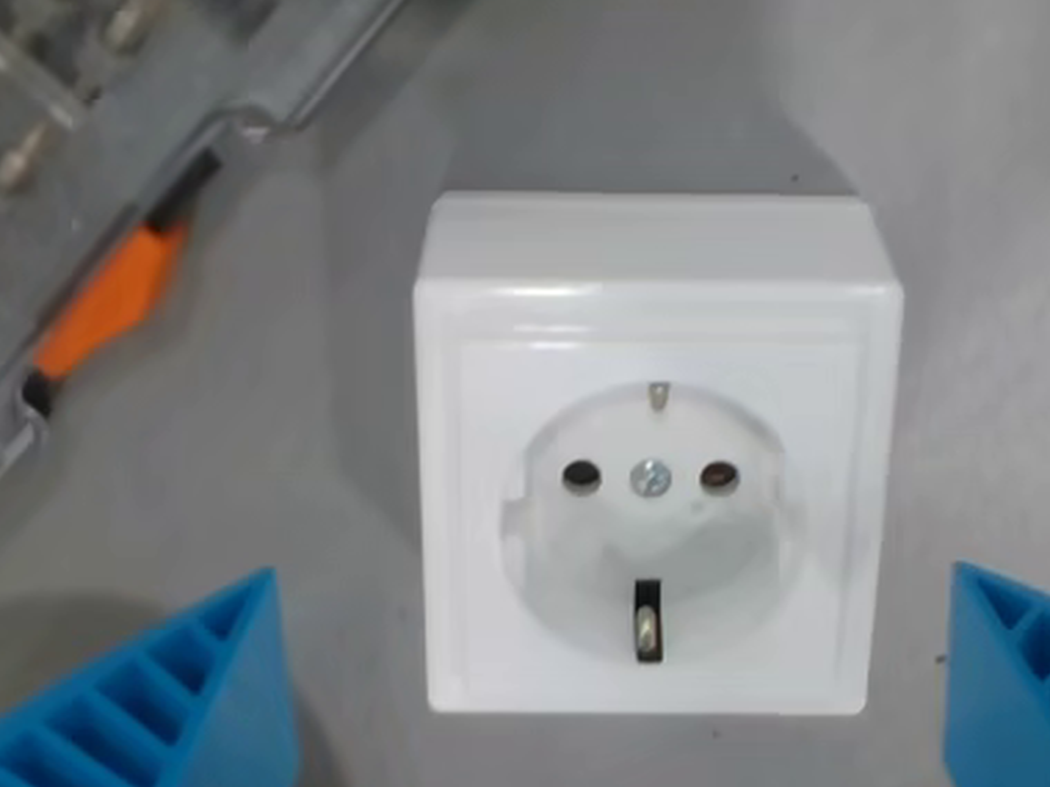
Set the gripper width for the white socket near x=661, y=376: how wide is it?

About 6.0 cm

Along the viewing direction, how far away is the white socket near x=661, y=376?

About 20.8 cm

